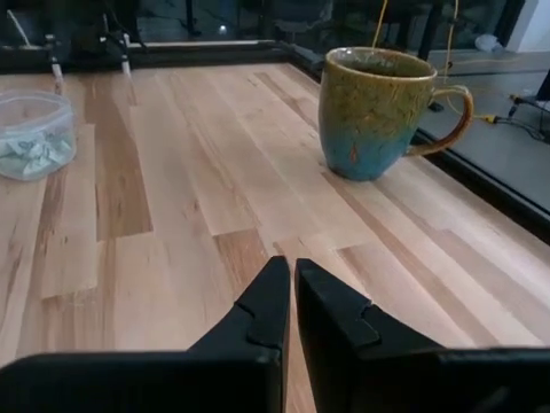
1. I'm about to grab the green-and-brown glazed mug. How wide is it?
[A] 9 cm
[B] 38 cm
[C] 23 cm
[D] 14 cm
D
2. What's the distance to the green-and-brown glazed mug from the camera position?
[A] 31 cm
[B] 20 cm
A
